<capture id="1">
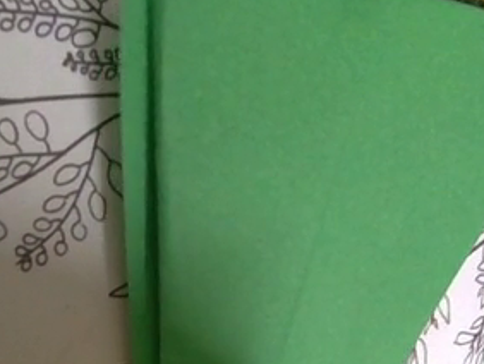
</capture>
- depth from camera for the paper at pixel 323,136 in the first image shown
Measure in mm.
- 96 mm
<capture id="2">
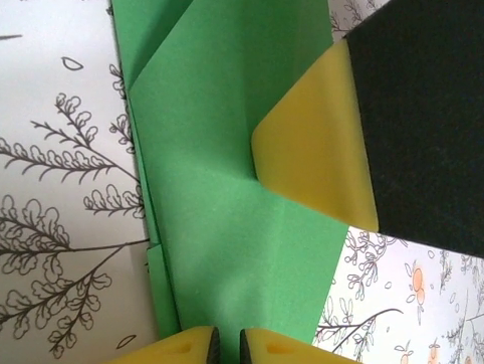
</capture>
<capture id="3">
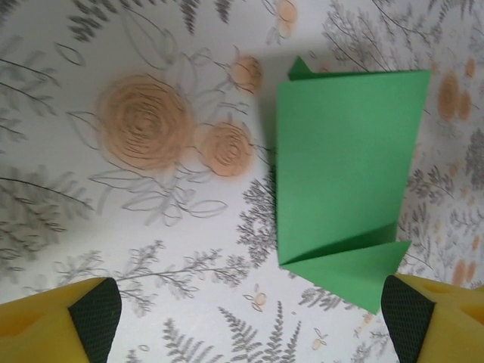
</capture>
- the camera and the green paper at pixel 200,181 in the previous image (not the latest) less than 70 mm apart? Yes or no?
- no
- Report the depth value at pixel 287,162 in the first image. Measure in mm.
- 93 mm
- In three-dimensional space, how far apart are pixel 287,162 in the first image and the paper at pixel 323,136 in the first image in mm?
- 7 mm
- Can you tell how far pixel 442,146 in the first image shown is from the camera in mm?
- 111 mm
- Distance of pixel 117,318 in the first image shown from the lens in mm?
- 81 mm
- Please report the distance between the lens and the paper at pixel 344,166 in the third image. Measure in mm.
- 169 mm
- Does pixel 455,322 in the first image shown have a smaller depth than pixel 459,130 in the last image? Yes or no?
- yes
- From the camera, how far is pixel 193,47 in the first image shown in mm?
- 82 mm
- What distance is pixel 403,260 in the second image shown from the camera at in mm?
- 194 mm
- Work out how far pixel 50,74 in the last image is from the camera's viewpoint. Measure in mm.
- 102 mm
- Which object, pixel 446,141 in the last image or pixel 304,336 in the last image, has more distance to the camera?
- pixel 446,141 in the last image
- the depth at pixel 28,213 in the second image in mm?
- 72 mm
